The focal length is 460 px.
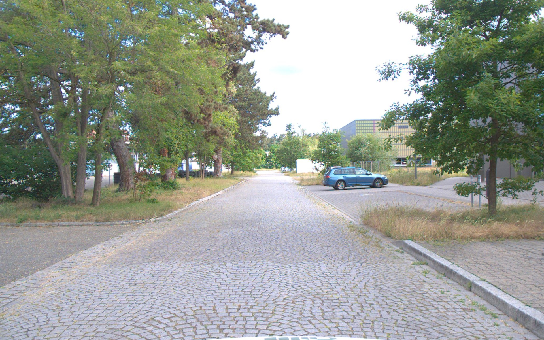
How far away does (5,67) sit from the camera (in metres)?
13.0

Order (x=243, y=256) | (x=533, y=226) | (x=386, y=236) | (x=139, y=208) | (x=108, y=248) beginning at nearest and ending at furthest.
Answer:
(x=243, y=256), (x=533, y=226), (x=108, y=248), (x=386, y=236), (x=139, y=208)

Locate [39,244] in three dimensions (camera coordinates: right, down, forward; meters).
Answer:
(-5.06, 1.57, 9.76)

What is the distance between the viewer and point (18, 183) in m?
17.8

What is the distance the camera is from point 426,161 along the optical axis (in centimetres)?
1230

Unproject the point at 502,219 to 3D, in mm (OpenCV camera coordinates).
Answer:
(5013, 1097, 10145)

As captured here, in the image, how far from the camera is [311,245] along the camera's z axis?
349 inches

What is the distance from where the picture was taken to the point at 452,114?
11394 mm

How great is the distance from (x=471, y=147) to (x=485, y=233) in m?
2.60

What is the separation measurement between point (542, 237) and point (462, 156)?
357cm

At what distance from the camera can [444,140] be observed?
10540 mm

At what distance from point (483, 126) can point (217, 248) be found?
6072mm

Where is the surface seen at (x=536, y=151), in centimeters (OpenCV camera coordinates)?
(662, -38, 1164)

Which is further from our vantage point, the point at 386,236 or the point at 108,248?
the point at 386,236

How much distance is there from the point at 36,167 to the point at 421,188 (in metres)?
20.3

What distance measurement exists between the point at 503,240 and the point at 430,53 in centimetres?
537

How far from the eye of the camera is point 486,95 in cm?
977

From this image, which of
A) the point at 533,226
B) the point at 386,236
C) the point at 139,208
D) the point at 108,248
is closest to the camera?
the point at 533,226

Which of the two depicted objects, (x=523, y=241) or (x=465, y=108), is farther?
(x=465, y=108)

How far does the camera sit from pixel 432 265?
7.30m

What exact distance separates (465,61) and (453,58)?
395 millimetres

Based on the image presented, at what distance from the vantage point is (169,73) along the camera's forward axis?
14.4m

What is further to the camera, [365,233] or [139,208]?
[139,208]
